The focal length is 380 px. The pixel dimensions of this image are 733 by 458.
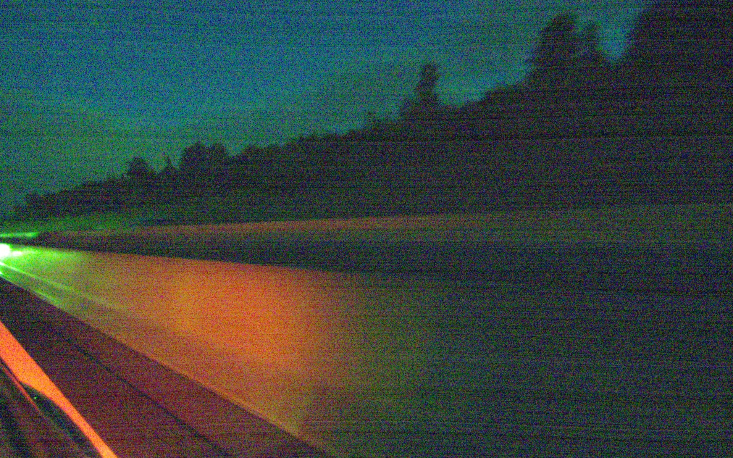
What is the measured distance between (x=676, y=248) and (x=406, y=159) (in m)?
37.9

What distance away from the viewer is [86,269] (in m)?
7.16

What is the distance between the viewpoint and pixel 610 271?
3036 millimetres

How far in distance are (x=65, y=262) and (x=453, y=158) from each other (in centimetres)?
3253

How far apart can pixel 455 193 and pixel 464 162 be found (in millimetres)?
5703

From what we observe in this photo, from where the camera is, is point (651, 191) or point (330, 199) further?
point (330, 199)

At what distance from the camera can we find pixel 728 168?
20097mm

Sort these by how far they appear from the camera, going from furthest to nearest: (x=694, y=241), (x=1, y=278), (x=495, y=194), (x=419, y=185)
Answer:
(x=419, y=185), (x=495, y=194), (x=1, y=278), (x=694, y=241)

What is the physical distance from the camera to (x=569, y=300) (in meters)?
1.82

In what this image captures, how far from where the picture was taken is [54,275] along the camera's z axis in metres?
8.95

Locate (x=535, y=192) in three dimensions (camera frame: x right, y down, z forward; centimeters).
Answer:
(1177, -233, 2574)

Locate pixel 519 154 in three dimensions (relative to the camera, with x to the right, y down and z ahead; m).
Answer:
(13.16, -5.89, 31.57)

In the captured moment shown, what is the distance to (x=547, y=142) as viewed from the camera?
102ft

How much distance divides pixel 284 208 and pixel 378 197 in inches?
545

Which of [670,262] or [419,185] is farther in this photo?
[419,185]

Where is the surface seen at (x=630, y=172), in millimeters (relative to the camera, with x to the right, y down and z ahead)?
(16458, -3279, 23252)

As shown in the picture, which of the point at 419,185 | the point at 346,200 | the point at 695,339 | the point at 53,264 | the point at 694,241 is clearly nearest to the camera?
the point at 695,339

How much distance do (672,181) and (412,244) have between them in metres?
23.7

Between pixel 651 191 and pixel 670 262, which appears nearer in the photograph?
pixel 670 262

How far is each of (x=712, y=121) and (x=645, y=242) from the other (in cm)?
3006

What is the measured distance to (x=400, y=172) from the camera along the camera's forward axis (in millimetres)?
38667

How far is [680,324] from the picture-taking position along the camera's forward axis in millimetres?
1553

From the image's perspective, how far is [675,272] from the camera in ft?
9.11
